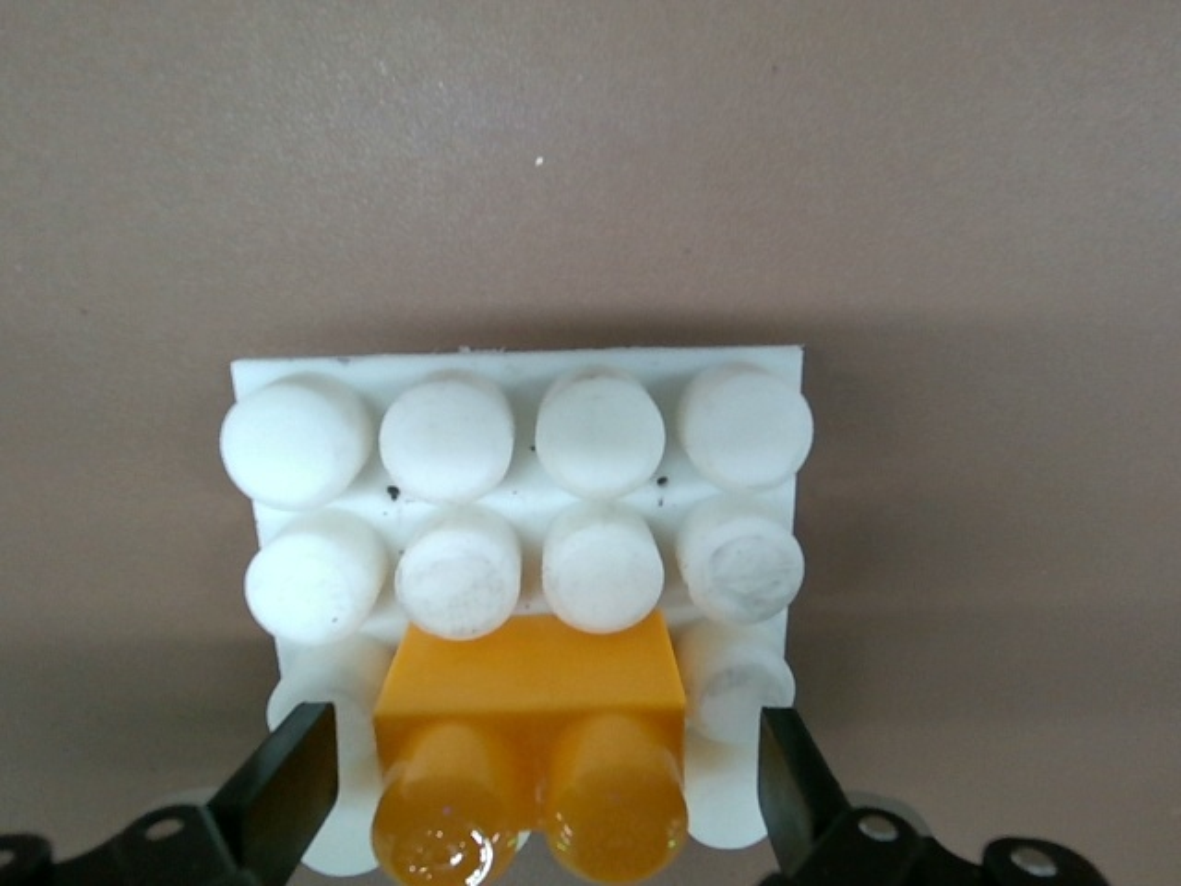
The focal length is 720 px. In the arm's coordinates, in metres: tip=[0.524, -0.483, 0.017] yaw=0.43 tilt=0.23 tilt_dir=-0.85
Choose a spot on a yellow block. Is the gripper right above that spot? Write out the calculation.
Yellow block: at (534, 674)
Spot straight below the gripper: (551, 721)
Gap right in the image ≈ -0.003 m
Gap up in the image ≈ 0.019 m
Image right, in the arm's axes = (cos(yaw), sin(yaw)) = (cos(0.43), sin(0.43)) = (0.909, 0.417)
Image up, in the arm's axes = (-sin(yaw), cos(yaw)) = (-0.417, 0.909)
Move = gap right × image right + gap up × image up = -0.003 × (0.909, 0.417) + 0.019 × (-0.417, 0.909) = (-0.011, 0.016) m
New position = tip + move = (0.524, -0.483) + (-0.011, 0.016) = (0.513, -0.467) m
Length of the move = √((-0.011)² + 0.016²) = 0.019 m
Lined up (within 0.02 m)? 0.019 < 0.02, so yes
